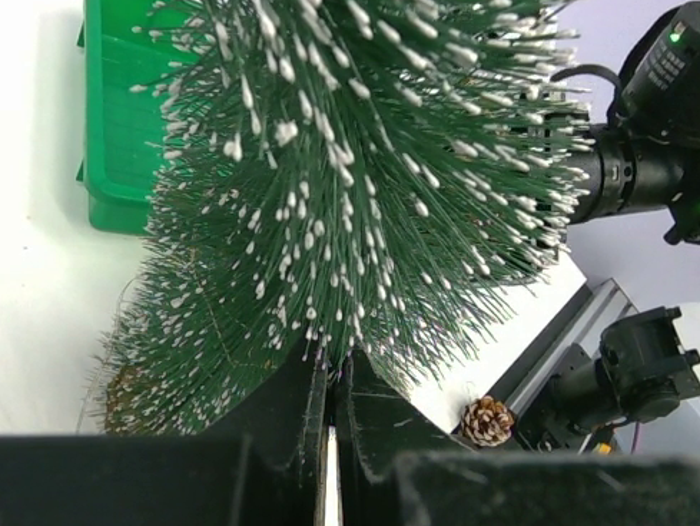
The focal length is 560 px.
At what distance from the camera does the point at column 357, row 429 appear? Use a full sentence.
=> The camera is separated from the point at column 357, row 429 by 8.0 centimeters.
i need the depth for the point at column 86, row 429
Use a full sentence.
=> From where the picture was taken, the point at column 86, row 429 is about 33.4 centimeters away.
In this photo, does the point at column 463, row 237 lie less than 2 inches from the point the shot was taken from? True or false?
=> false
